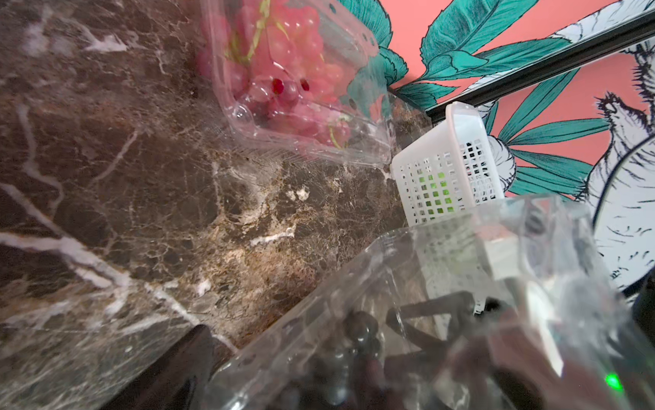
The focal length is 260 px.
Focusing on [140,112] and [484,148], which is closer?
[140,112]

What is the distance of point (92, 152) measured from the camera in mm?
133

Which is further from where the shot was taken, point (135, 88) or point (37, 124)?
point (135, 88)

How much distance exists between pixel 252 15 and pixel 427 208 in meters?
0.293

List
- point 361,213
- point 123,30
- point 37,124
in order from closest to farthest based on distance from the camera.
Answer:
1. point 37,124
2. point 123,30
3. point 361,213

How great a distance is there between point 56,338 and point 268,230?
0.386 feet

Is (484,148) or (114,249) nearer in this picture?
(114,249)

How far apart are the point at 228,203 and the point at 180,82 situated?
0.082 m

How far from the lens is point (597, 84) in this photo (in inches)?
18.07

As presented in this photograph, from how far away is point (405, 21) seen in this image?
345 mm

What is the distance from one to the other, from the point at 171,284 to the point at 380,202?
0.838ft

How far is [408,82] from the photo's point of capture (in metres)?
0.498

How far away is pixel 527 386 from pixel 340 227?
0.210 meters

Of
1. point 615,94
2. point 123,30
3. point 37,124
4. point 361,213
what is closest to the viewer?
point 37,124

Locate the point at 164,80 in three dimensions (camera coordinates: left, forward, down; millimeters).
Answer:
(104, 164, -75)

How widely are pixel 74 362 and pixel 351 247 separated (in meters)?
0.210

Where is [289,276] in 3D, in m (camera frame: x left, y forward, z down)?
(0.031, 0.211, 0.053)

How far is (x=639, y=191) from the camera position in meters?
0.433

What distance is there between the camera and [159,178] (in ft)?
0.505

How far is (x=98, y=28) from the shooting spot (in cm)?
14.3

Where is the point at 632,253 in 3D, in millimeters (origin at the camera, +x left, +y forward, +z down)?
(-542, 443, 81)

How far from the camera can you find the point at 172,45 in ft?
0.564

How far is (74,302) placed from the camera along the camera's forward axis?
121 mm
